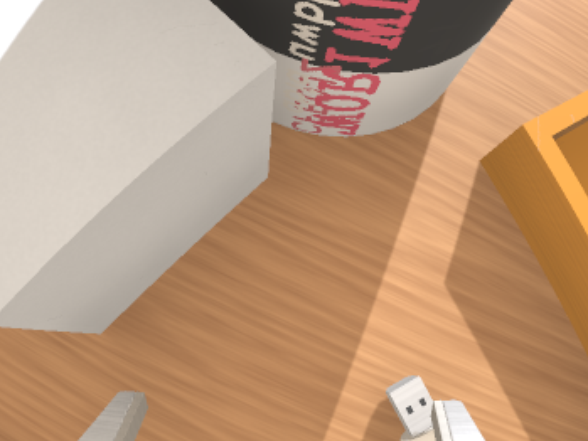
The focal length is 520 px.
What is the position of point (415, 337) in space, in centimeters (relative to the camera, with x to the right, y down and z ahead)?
(3.0, 2.9, 12.3)

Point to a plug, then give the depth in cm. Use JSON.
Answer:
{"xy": [420, 436], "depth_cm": 10.6}

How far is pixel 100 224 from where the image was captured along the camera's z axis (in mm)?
71

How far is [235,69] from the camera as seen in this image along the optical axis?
0.074m

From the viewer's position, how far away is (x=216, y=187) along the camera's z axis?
10.3cm

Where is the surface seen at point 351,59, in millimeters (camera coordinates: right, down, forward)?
(10, -30, 92)

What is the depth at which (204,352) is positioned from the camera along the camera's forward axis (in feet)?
0.390

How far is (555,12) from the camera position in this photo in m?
0.150

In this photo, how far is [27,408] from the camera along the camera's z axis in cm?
11.2

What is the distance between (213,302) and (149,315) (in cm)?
1.6

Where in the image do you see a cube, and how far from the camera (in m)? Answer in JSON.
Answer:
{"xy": [69, 122], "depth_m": 0.071}

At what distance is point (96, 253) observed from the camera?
0.078 metres

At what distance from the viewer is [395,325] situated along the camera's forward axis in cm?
12.3

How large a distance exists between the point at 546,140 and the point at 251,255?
7.5 centimetres
